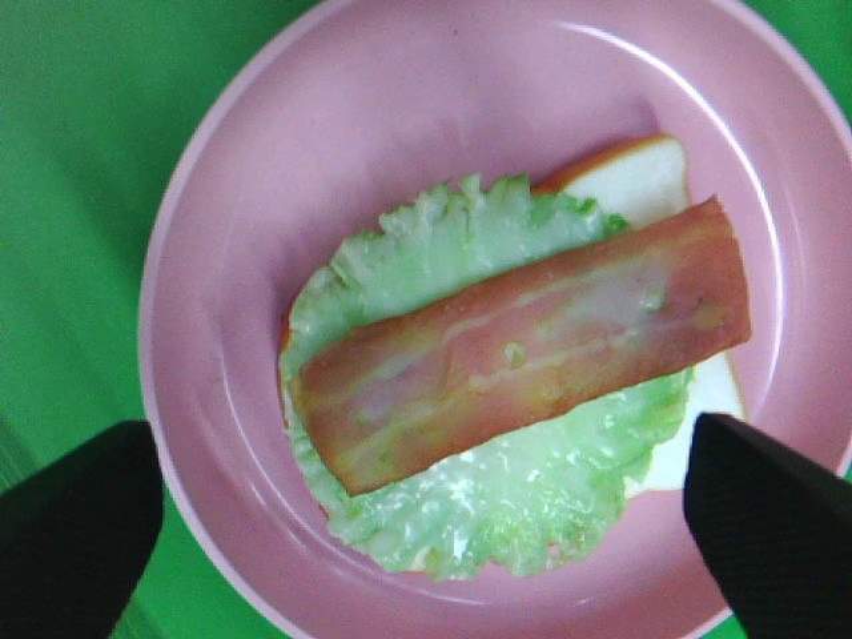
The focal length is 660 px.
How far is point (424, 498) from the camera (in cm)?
18.9
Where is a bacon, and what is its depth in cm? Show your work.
Location: (587, 322)
Endpoints: (308, 430), (742, 263)
Size in pixels = √((742 - 308)² + (430 - 263)²) = 465 px
Real size ≈ 12.0 cm
Distance from the camera = focal length × real size / size in pixels = 660 × 12.0 / 465 = 17.0 cm
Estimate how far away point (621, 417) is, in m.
0.189
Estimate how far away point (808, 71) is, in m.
0.173
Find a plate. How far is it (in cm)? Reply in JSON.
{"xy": [377, 100], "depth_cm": 18.3}
